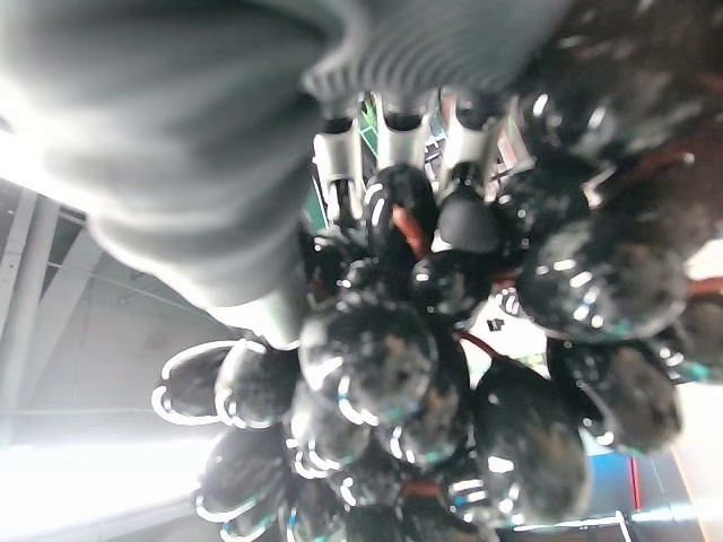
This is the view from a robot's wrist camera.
Along the camera's viewing axis, the point at (368,55) is 2.1 inches out.
The depth at the point at (368,449) is 3.1 inches.
Of the point at (249,524) and the point at (620,360), the one sitting further away is the point at (249,524).
Measured from the camera, the point at (503,255) is 3.0 inches away.
